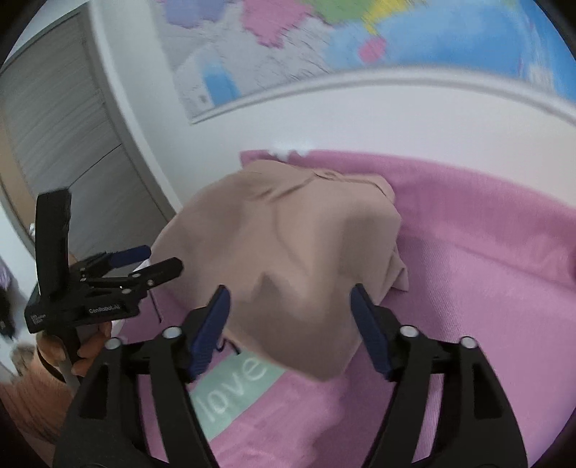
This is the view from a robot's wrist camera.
Check if the surface at (116, 200) is closer to camera than the surface at (266, 80). Reply YES or NO. NO
Check if the surface at (290, 50) is closer to camera than the surface at (153, 177). Reply YES or NO. YES
From this vantage point, how far off is the surface at (449, 85)? (in millimeters) 128 mm
Say the depth of the surface at (457, 330). (in millimeters) 112 mm
In this picture, how far from the camera is the surface at (246, 404)? (in millimeters) 124 mm
